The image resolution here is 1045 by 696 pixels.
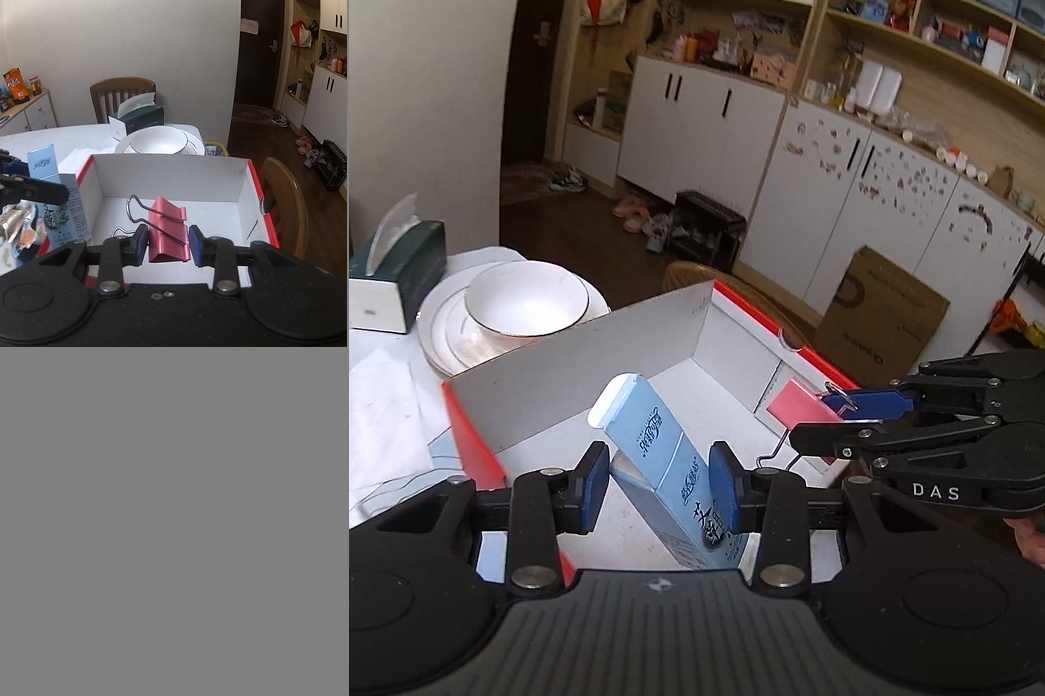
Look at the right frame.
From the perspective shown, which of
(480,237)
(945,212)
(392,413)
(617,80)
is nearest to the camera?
(392,413)

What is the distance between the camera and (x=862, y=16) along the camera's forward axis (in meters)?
1.341

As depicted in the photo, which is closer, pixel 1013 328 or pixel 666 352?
pixel 666 352

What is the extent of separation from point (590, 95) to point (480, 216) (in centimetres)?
183.6

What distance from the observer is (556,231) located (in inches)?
84.57

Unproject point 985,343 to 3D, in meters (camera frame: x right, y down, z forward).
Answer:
(1.196, -0.020, 1.461)

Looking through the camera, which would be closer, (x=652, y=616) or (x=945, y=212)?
(x=652, y=616)

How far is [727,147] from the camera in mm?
1913

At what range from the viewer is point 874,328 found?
5.301ft

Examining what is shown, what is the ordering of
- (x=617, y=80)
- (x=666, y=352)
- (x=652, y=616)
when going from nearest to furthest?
(x=652, y=616) → (x=666, y=352) → (x=617, y=80)

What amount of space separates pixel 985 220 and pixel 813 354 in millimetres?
1462

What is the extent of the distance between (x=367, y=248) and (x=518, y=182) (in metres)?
2.456

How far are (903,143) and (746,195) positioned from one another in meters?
0.816

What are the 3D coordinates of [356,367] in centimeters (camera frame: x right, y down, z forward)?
(-35.0, 2.0, 33.5)

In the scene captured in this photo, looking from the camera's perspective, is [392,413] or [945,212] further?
[945,212]

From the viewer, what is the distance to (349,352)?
0.347m

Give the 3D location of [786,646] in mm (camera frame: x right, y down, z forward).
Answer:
(13, 39, 45)

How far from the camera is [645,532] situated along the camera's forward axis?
1.022 ft

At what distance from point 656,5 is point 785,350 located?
2450mm

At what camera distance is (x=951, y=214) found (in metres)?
1.383

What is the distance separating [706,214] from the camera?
2009mm

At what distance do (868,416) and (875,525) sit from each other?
0.170 metres

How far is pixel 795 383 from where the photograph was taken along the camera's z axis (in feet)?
0.800
